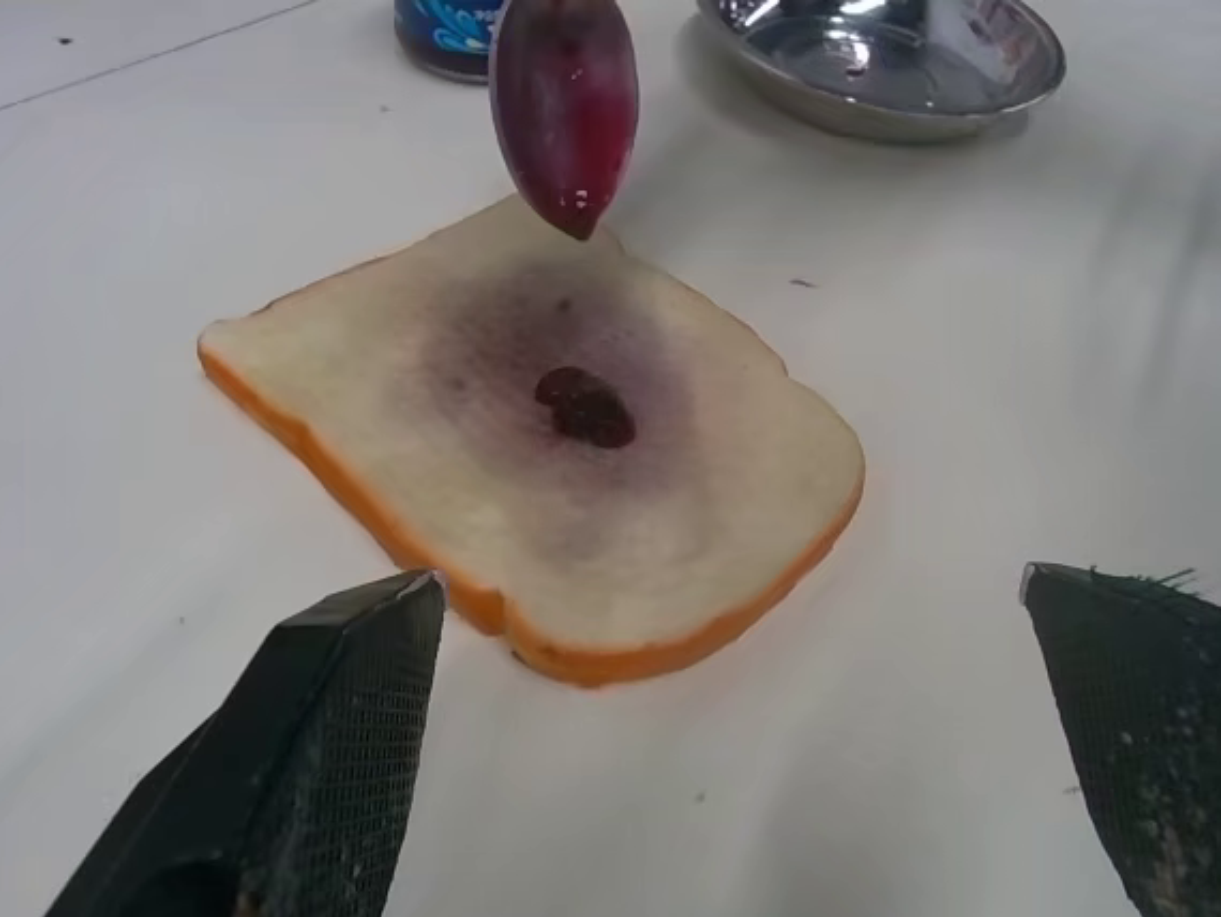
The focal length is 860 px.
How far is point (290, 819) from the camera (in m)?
0.063
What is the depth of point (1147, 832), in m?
0.077
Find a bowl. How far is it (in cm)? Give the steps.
Pixel: (870, 69)
Edge pixels: (742, 71), (1063, 71)
Apparent size = 1063 - 742 = 321 px
True size: about 11.6 cm
Depth = focal length * true size / apparent size = 860 * 11.6 / 321 = 31.1 cm
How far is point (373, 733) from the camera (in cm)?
7.8
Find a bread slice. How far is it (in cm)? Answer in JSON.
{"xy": [617, 555], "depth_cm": 16.7}
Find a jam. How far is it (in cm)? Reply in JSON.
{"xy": [585, 406], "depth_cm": 19.0}
